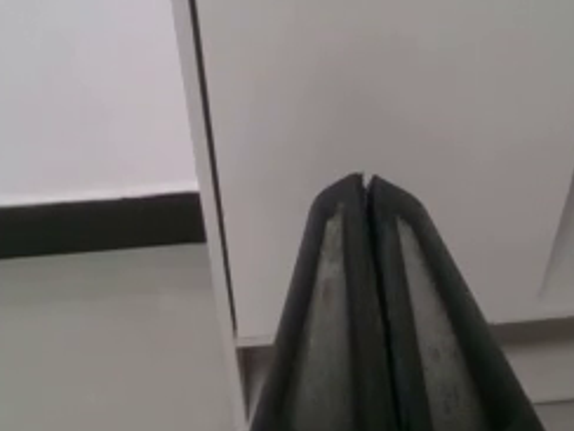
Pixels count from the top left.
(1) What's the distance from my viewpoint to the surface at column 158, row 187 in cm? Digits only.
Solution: 69.2
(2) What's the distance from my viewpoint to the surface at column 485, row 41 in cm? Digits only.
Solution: 37.9
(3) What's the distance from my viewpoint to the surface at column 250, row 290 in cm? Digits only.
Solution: 47.8
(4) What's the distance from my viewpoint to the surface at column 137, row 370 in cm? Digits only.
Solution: 64.2
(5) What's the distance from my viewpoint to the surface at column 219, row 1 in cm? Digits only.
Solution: 34.9
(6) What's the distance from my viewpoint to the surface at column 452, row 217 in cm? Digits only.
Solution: 45.8
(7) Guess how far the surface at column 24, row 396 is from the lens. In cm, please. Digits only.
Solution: 62.8
